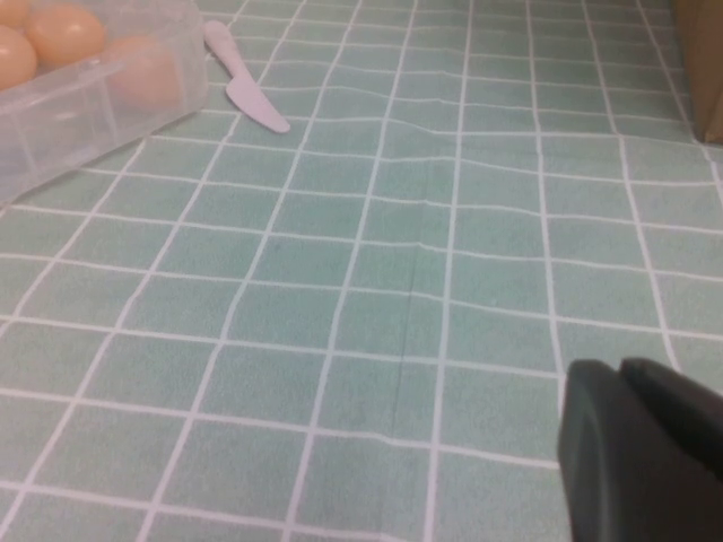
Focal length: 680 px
Question: distance from point (421, 212) to point (210, 61) in centimetres?
Answer: About 23.2 cm apart.

Question: distance from point (450, 370) to point (603, 281) in centimetres?
Answer: About 9.4 cm apart.

Question: distance from point (707, 425) to point (419, 338) in centimetres?
Answer: About 20.4 cm apart.

